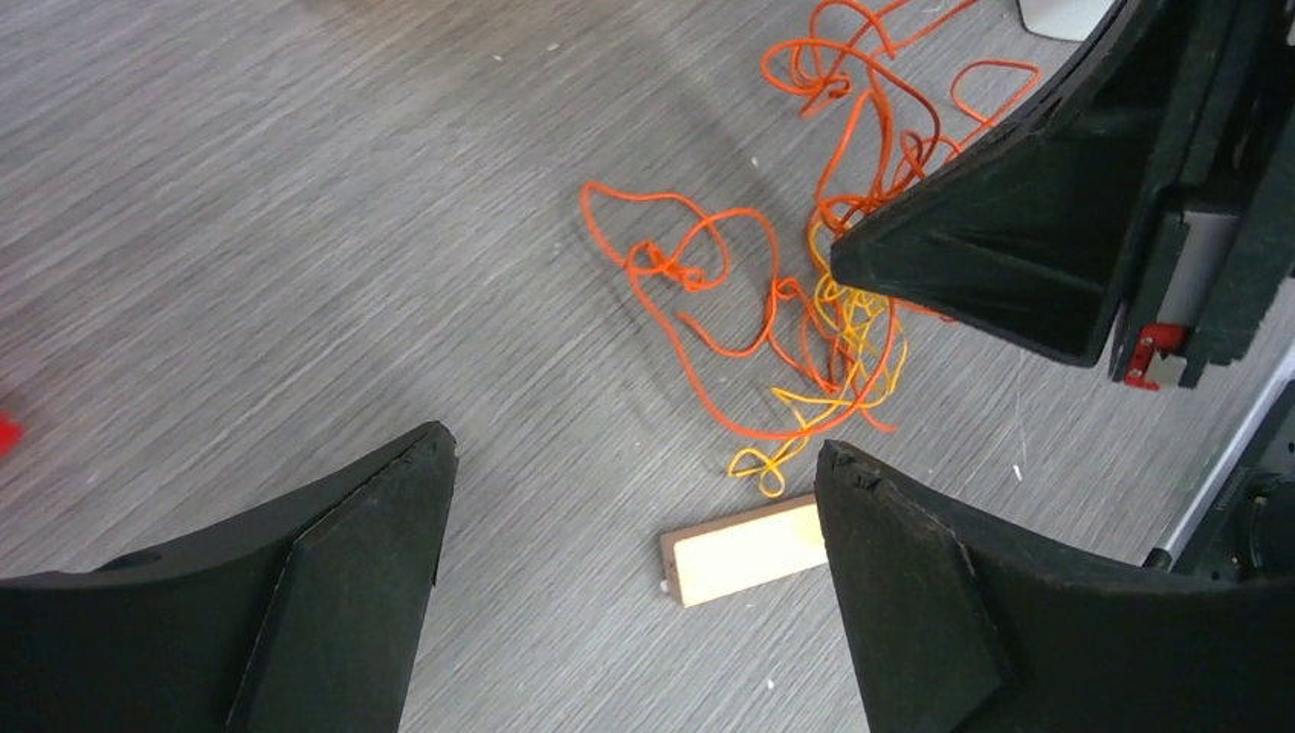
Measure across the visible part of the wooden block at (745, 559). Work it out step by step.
Physical size ≈ 2.7 cm
Edges: (734, 516), (753, 585)
Size in pixels = √((753 − 734)² + (585 − 516)²) = 72 px
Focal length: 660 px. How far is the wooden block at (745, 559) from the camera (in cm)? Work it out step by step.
Depth = focal length × physical size ÷ size in pixels = 660 × 2.7 ÷ 72 = 24.8 cm
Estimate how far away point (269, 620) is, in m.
0.076
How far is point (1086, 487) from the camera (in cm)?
33.2
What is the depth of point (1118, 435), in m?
0.342
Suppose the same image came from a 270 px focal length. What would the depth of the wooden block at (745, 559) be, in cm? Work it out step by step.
Depth = focal length × physical size ÷ size in pixels = 270 × 2.7 ÷ 72 = 10.1 cm
